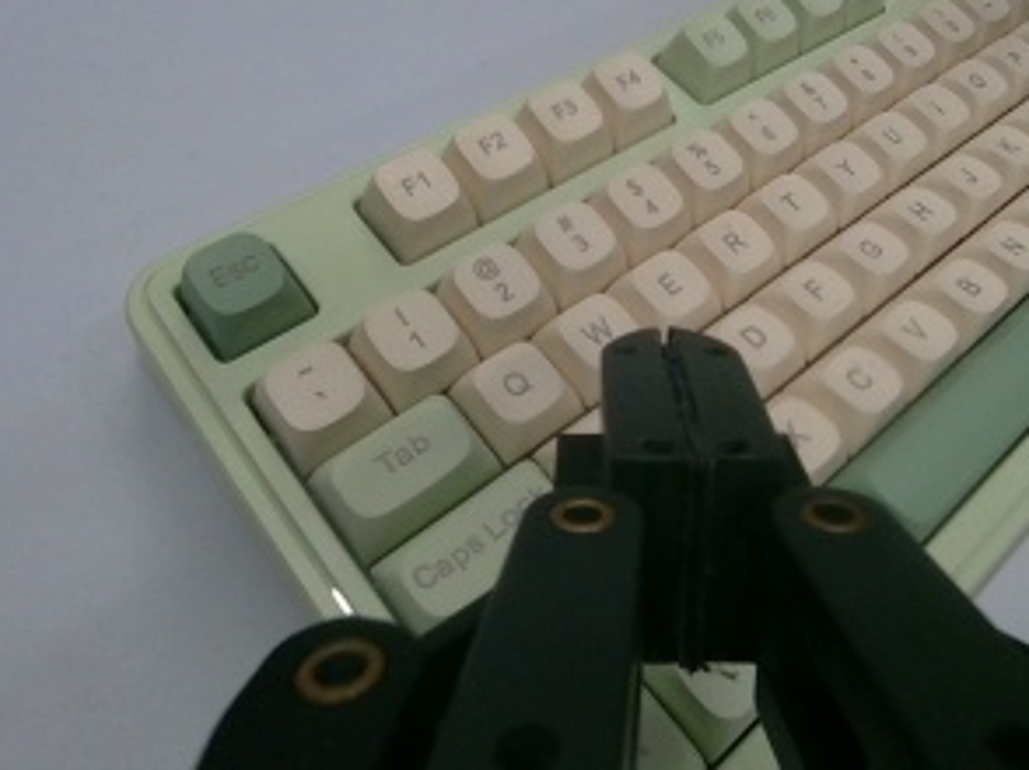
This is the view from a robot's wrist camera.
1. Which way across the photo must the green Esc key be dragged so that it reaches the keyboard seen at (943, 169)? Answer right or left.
right
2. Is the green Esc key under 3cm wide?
yes
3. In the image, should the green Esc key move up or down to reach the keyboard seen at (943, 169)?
up
